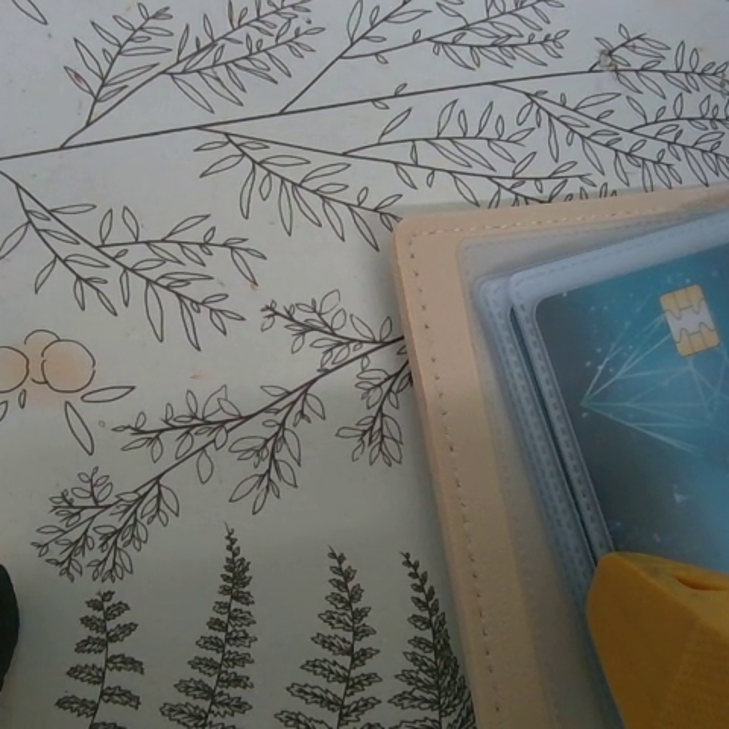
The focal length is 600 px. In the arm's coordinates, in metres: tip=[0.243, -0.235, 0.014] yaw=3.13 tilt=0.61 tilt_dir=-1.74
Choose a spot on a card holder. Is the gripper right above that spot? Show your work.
Card holder: at (533, 676)
Going straight down, the gripper lands at: (293, 578)
Error right in the picture ≈ 0.040 m
Error up in the picture ≈ -0.017 m
Picture right, in the arm's axes = (cos(yaw), sin(yaw)) = (cos(3.13), sin(3.13)) = (-1.000, 0.012)
Picture up, in the arm's axes = (-sin(yaw), cos(yaw)) = (-0.012, -1.000)
Move = error right × picture right + error up × picture up = 0.040 × (-1.000, 0.012) + (-0.017) × (-0.012, -1.000) = (-0.040, 0.017) m
New position = tip + move = (0.243, -0.235) + (-0.040, 0.017) = (0.203, -0.218) m
Length of the move = √((-0.040)² + 0.017²) = 0.043 m
Lined up (within 0.02 m)? 0.043 ≥ 0.02, so no
